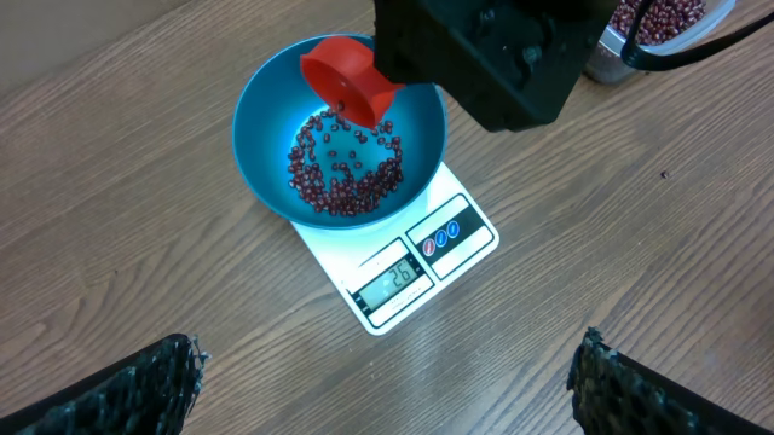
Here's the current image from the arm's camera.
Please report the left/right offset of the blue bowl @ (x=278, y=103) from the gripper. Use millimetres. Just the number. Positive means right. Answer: -97
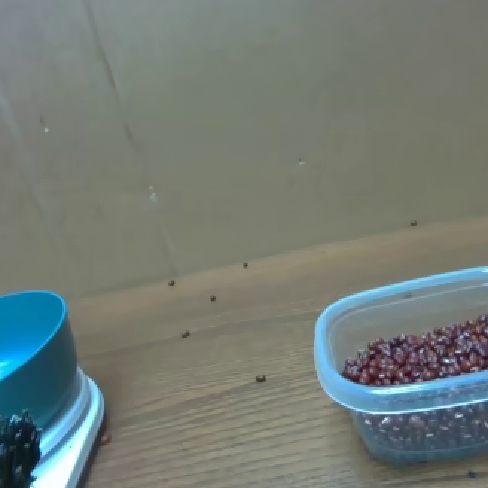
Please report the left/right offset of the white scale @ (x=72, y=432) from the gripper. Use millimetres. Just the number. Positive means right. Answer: -154
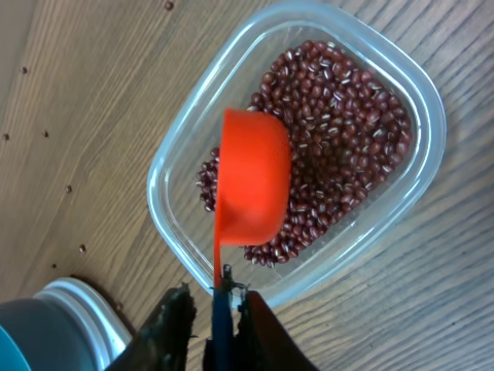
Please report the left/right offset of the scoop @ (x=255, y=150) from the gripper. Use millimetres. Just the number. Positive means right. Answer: 14
